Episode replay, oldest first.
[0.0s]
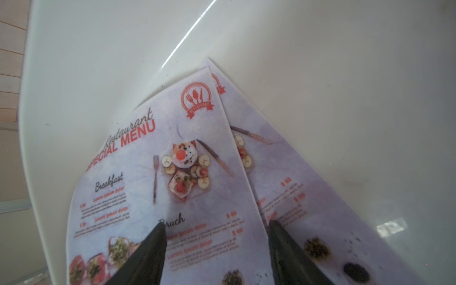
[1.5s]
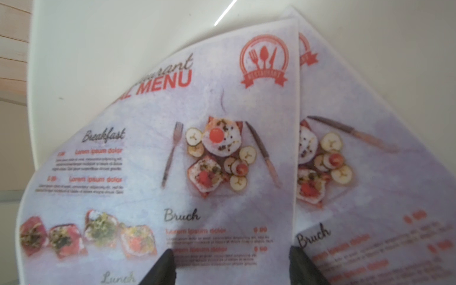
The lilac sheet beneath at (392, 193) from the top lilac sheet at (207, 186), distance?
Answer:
2.9 inches
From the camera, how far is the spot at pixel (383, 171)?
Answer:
2.8 inches
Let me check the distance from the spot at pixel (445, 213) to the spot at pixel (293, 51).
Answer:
3.0 inches
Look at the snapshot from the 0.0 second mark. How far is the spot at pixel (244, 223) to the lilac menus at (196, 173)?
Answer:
1.5 inches
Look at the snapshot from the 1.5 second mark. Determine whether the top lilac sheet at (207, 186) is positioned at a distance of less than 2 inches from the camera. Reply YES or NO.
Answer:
NO
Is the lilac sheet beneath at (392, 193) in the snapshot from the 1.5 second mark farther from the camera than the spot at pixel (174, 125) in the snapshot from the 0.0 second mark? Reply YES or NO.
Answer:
NO
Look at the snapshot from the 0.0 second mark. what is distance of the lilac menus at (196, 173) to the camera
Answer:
3.9 inches
